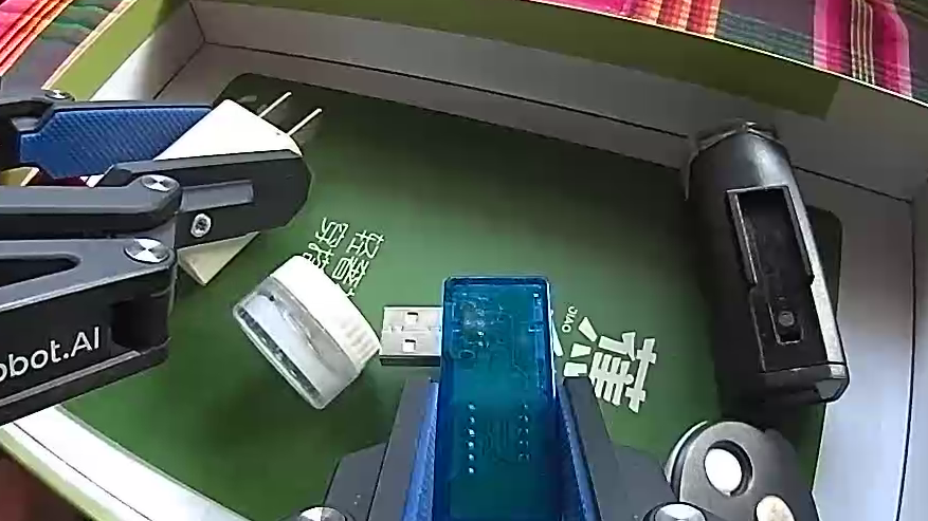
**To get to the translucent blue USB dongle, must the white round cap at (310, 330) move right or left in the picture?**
right

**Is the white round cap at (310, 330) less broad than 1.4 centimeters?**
Nope

